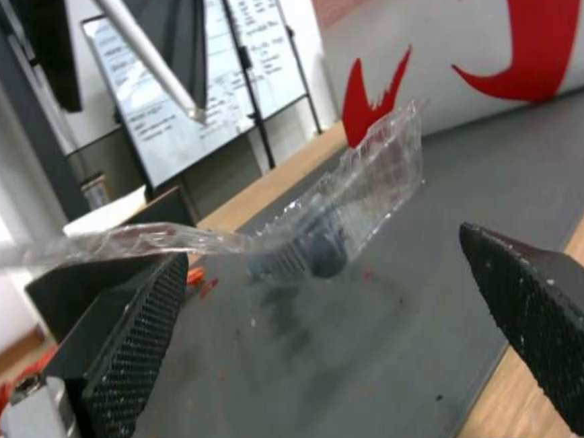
Q: Taking depth into account, what's the distance between pixel (550,336) and pixel (122,63)? Roughly is fine. Don't use digits.
A: two hundred fifty-three centimetres
Q: Taking depth into account, what's the distance between pixel (93,177) and pixel (517,338)? Roughly is fine. Don't use digits.
A: two hundred thirty-nine centimetres
Q: Taking depth into account, what's the distance between pixel (292,19) and pixel (164,132)? Roughly is fine. Don't use digits.
A: one hundred forty-four centimetres
Q: Depth of pixel (292,19) from the viewer? Roughly is fine. Don't use digits.
A: two hundred ninety-five centimetres
Q: Let me know whether pixel (181,173) is farther from the camera than 100 centimetres. Return a boolean.
A: true
Q: Report the depth value at pixel (122,63). Roughly is fine. Don't use digits.
A: two hundred sixteen centimetres
Q: Check which of pixel (164,132) and pixel (550,336) is farther from the camera.
A: pixel (164,132)
